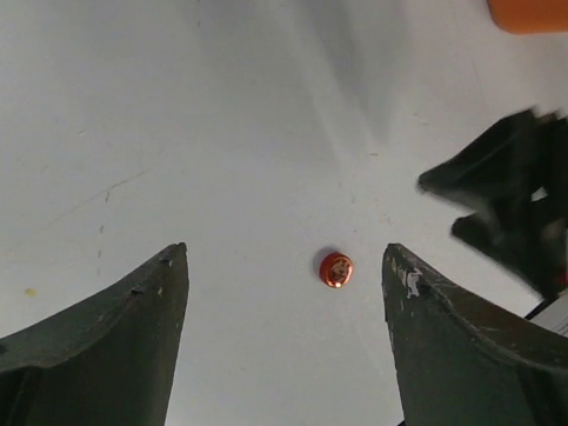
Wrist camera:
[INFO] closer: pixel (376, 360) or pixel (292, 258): pixel (292, 258)
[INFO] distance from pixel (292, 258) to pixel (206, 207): 0.078 m
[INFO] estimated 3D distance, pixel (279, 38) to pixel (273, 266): 0.155 m
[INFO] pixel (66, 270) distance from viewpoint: 0.295 m
